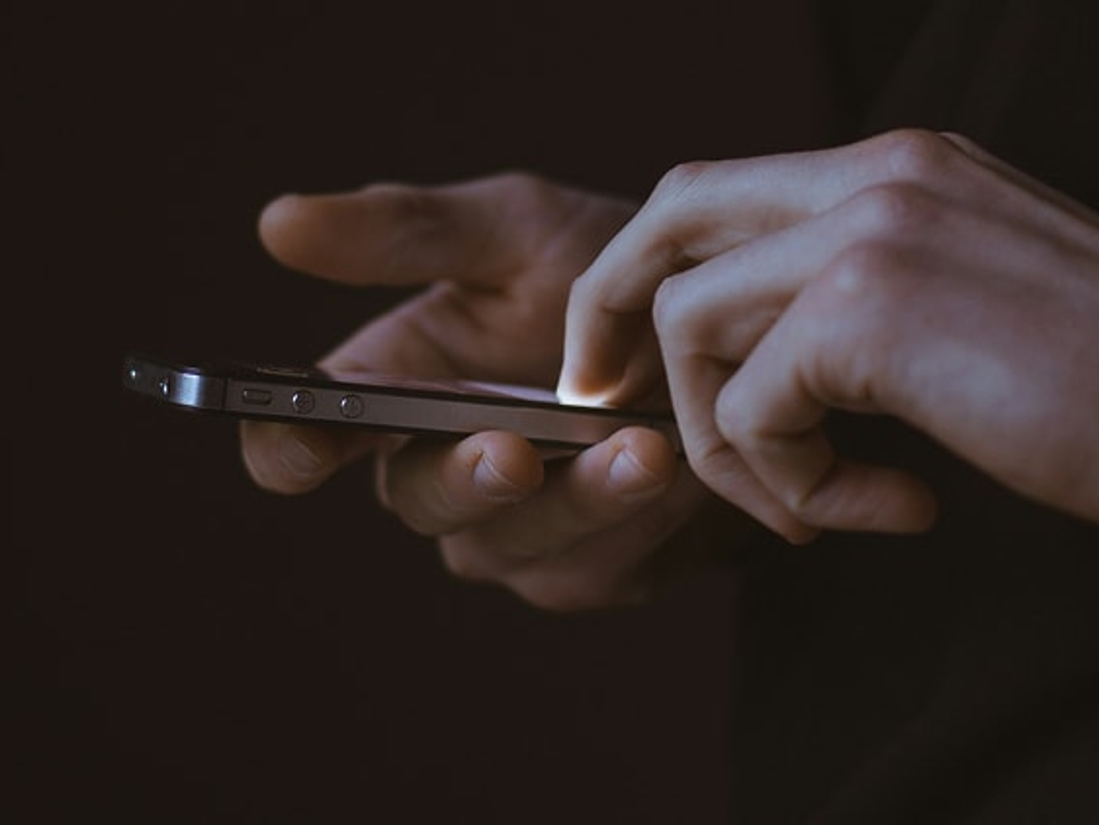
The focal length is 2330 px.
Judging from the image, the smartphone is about 0.125m long.
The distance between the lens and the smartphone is 0.521m.
